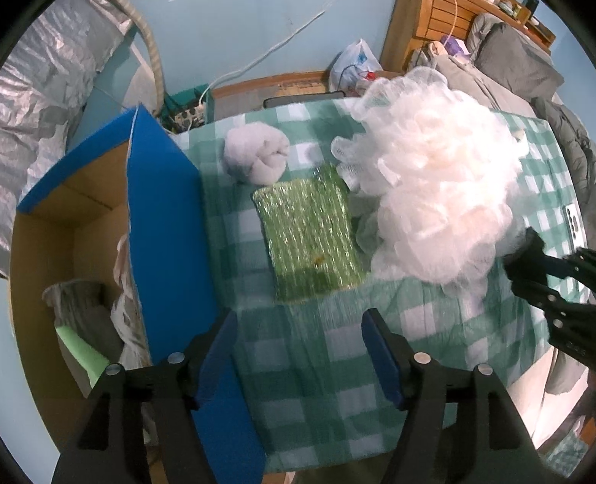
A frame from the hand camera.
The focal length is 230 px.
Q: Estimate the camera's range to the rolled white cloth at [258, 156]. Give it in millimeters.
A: 172 millimetres
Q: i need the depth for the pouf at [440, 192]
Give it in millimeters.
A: 113 millimetres
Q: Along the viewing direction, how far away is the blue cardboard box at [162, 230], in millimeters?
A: 121 millimetres
